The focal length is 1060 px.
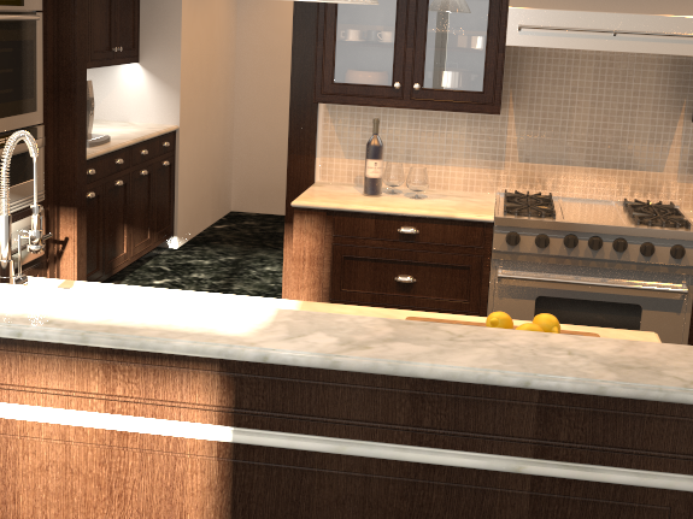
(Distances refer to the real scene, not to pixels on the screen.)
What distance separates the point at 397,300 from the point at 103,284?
1923 millimetres

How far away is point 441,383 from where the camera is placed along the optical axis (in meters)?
2.19

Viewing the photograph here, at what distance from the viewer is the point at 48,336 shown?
2.28 meters

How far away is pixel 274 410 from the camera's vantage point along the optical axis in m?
2.27

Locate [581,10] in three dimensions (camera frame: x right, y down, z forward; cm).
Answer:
(102, -108, 458)

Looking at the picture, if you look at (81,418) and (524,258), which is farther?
(524,258)

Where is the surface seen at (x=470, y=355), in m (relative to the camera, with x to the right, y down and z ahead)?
(0.26, 0.20, 2.25)

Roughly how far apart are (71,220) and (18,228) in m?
0.54

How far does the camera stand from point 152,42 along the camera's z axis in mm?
7526

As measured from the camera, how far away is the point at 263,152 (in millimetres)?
9175

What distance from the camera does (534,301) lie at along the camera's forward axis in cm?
487

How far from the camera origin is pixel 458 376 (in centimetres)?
217

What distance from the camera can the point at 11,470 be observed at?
7.88 feet

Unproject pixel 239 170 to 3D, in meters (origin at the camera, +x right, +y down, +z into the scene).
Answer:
(-0.93, -0.78, 9.24)

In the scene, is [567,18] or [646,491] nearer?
[646,491]

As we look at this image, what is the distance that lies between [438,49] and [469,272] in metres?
1.07

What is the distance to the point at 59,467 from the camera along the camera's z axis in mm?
2382

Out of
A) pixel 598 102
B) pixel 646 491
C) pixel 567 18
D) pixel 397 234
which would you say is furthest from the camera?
pixel 598 102

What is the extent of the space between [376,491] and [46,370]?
762 millimetres

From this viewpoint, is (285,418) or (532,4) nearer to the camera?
(285,418)

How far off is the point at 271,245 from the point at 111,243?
1.75m

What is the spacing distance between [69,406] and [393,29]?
314cm

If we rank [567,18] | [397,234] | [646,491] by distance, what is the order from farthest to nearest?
[397,234] > [567,18] > [646,491]
